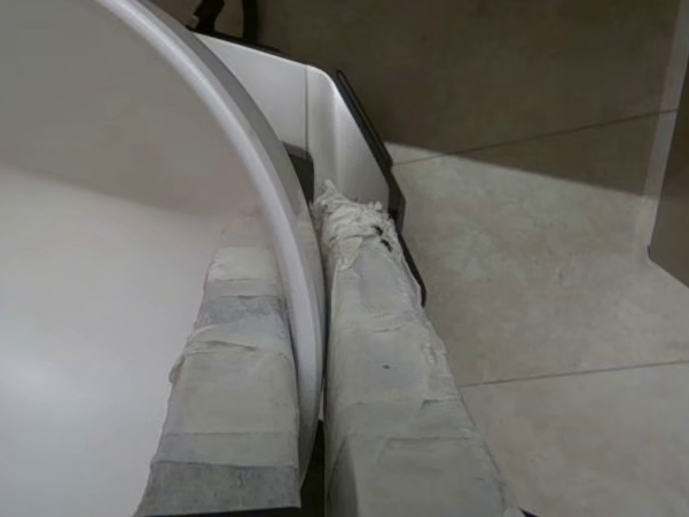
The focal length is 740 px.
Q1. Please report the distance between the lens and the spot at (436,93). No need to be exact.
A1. The distance between the lens and the spot at (436,93) is 107cm.

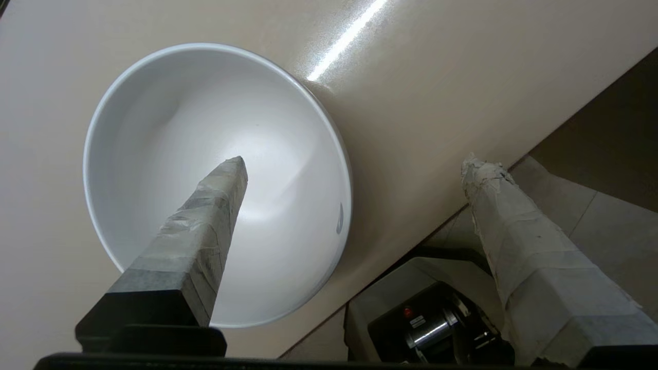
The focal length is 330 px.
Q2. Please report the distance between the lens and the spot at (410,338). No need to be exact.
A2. The distance between the lens and the spot at (410,338) is 96cm.

